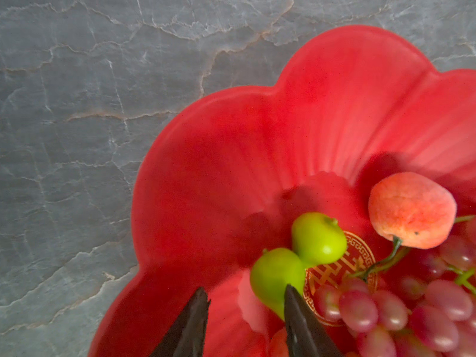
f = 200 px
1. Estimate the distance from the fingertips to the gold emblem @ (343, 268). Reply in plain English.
Distance from the claw tips to the gold emblem @ (343, 268) is estimated at 81 millimetres.
